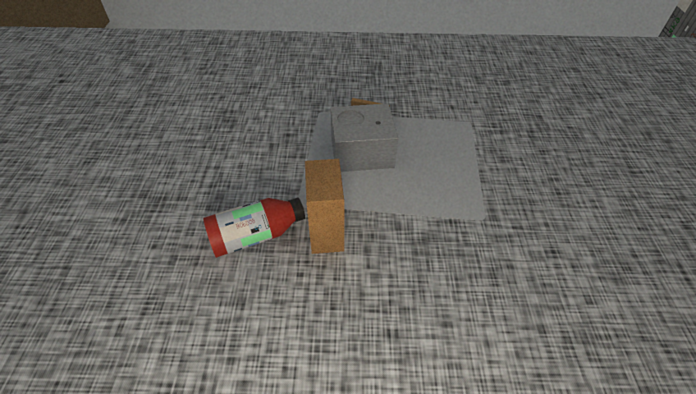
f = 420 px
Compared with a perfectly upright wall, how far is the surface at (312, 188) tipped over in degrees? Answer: 90
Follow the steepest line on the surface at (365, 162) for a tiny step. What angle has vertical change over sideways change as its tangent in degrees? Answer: 90
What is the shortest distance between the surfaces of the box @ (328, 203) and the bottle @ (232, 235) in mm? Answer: 5
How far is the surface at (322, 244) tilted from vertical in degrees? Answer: 0
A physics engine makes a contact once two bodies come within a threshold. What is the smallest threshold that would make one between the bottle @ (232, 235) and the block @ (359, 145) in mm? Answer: 92
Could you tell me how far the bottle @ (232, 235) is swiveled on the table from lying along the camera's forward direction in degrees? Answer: 66
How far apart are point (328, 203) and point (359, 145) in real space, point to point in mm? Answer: 159
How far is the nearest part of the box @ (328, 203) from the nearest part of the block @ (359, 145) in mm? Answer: 76
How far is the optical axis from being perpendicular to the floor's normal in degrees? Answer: 49
